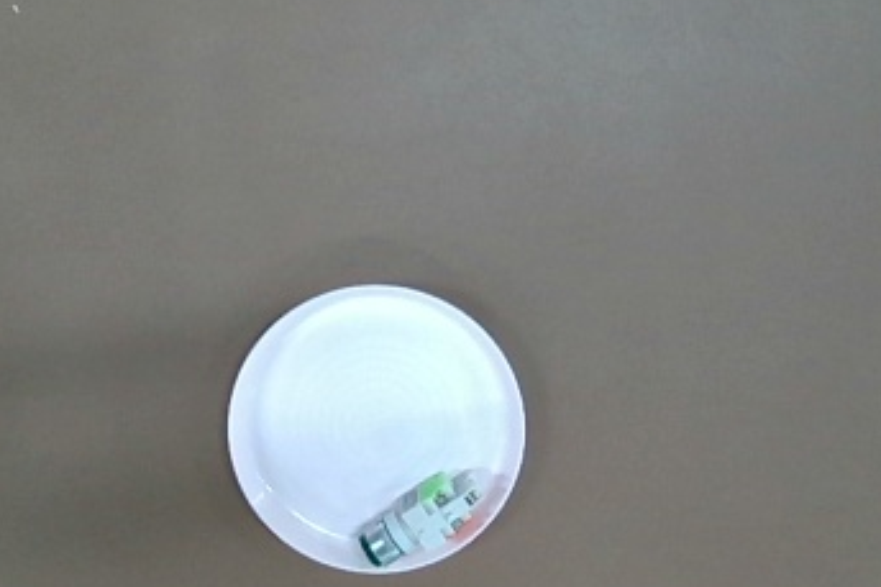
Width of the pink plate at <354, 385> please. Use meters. 0.185
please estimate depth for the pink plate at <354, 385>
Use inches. 24.6
